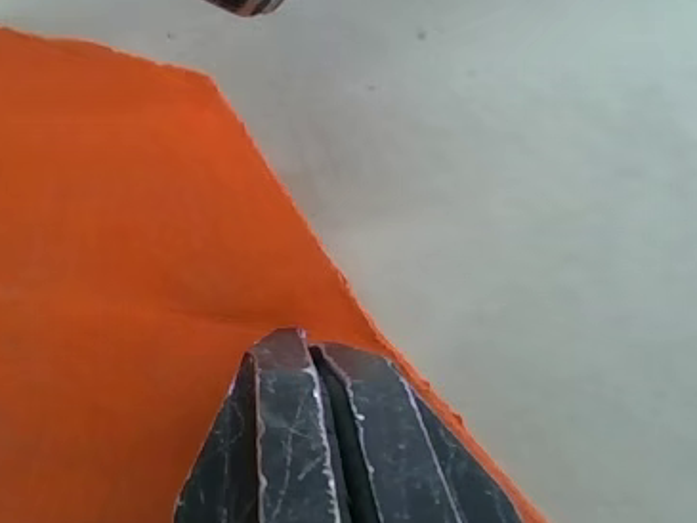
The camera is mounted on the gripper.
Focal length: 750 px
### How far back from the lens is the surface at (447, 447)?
7.1 centimetres

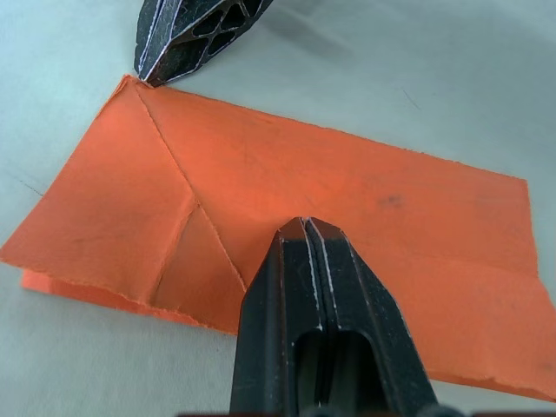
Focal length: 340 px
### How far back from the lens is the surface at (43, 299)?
8.5 centimetres

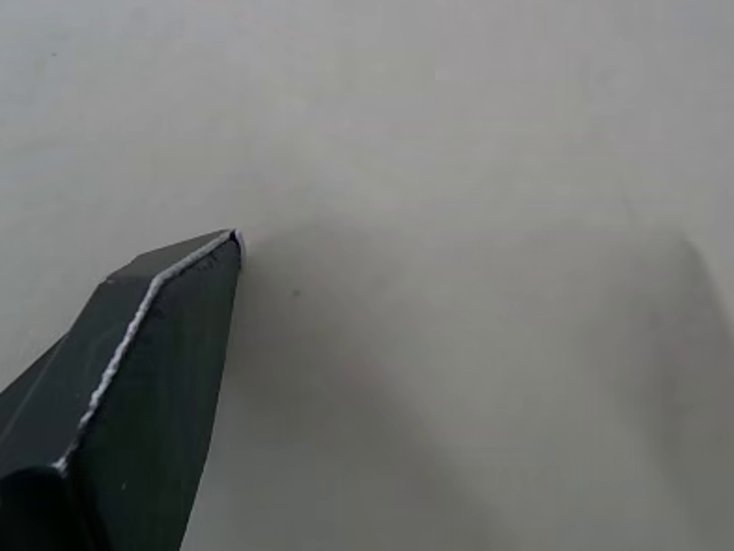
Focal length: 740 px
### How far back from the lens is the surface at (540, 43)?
12.4 centimetres

